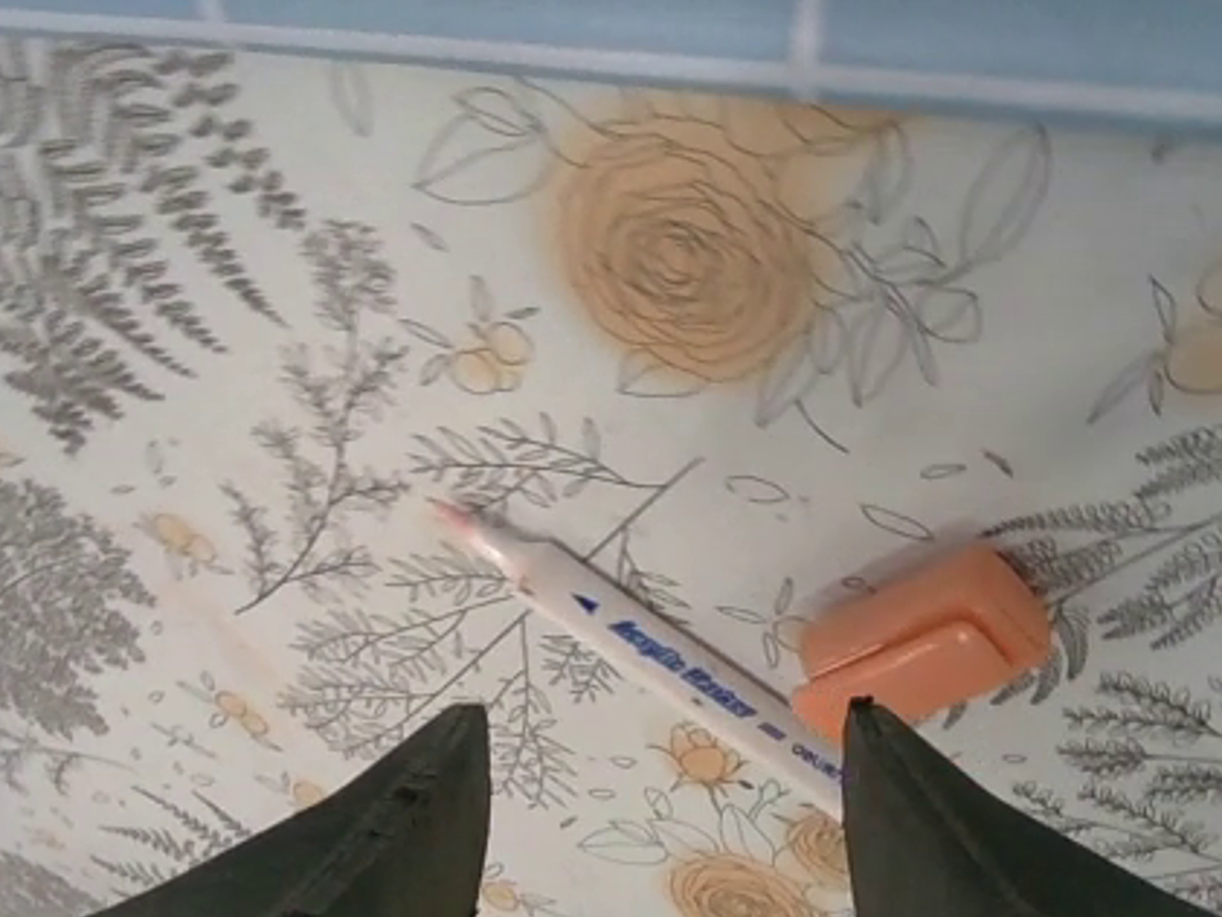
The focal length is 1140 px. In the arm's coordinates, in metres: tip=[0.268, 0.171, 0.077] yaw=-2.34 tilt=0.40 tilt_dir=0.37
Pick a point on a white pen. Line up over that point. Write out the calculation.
White pen: pixel (550, 576)
Going straight down, the gripper lands at: (801, 475)
Offset right in the picture: about -0.046 m
Offset up in the picture: about -0.029 m
Picture right, in the arm's axes = (cos(yaw), sin(yaw)) = (cos(-2.34), sin(-2.34)) = (-0.696, -0.718)
Picture up, in the arm's axes = (-sin(yaw), cos(yaw)) = (0.718, -0.696)
Move = offset right * picture right + offset up * picture up = -0.046 * (-0.696, -0.718) + (-0.029) * (0.718, -0.696) = (0.011, 0.053) m
Goal = tip + move = (0.268, 0.171) + (0.011, 0.053) = (0.279, 0.224) m
Length of the move = sqrt(0.011^2 + 0.053^2) = 0.054 m
Lined up already (within 0.02 m)? 0.054 >= 0.02, so no
